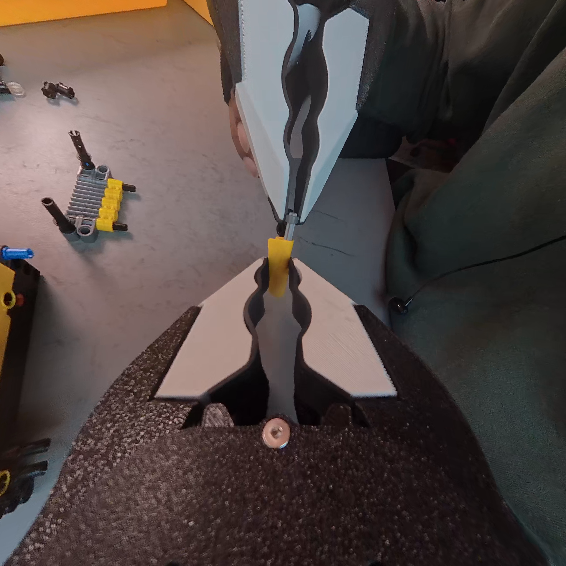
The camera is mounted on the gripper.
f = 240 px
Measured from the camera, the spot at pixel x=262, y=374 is 148 millimeters away.
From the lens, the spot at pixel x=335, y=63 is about 115 millimeters away.
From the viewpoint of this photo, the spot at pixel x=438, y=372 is 166 millimeters away.
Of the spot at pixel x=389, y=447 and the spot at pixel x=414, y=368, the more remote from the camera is the spot at pixel x=414, y=368.
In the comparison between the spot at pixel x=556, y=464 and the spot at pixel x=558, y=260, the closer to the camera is the spot at pixel x=556, y=464.
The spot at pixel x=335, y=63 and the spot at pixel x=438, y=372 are 195 millimeters apart.
